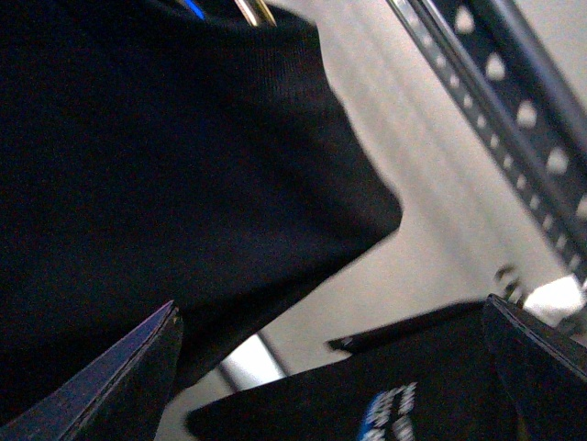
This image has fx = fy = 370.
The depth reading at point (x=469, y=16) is 327 millimeters.
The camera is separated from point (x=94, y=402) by 65 millimeters.
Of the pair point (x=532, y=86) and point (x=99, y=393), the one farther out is point (x=532, y=86).
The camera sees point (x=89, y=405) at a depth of 64 millimeters.
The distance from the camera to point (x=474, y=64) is 337 millimeters.
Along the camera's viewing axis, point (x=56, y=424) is 60 millimeters out.
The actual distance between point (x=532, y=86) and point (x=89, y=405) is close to 381 millimeters.
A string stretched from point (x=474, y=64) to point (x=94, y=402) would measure 385 millimeters.
